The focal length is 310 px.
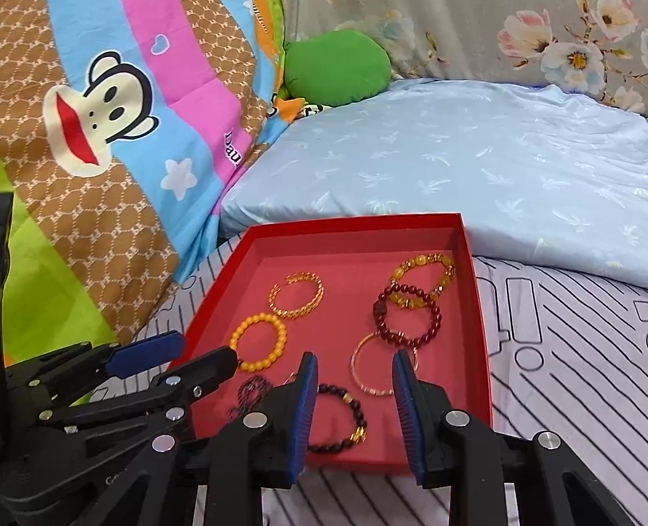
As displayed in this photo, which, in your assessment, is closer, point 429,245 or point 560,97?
point 429,245

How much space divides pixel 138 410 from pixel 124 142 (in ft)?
1.352

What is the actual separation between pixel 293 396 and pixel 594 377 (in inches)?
9.48

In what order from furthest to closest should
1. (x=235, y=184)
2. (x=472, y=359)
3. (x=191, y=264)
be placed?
(x=235, y=184) → (x=191, y=264) → (x=472, y=359)

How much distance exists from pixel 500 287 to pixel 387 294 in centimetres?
11.2

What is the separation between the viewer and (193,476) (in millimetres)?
62

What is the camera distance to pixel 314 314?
0.295 meters

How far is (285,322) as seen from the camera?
296mm

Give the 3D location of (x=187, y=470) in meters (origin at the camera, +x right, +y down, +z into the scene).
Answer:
(-0.038, 0.053, 0.062)

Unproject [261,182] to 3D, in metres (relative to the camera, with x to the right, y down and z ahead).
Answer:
(-0.102, -0.132, 0.485)

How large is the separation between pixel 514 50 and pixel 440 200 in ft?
2.578

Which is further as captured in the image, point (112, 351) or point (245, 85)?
point (245, 85)

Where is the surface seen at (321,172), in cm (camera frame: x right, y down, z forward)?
(-0.5, -13.6, 45.2)

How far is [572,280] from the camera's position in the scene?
0.239m

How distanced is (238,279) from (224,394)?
129mm

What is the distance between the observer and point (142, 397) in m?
0.094

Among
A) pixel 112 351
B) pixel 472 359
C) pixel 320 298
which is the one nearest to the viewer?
pixel 112 351

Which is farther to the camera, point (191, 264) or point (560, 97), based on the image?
point (560, 97)

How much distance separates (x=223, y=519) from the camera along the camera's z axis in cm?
4.3

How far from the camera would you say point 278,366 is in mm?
257

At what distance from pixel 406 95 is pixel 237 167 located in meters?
0.565

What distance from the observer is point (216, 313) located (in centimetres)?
29.2

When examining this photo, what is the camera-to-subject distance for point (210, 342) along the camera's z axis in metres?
0.277
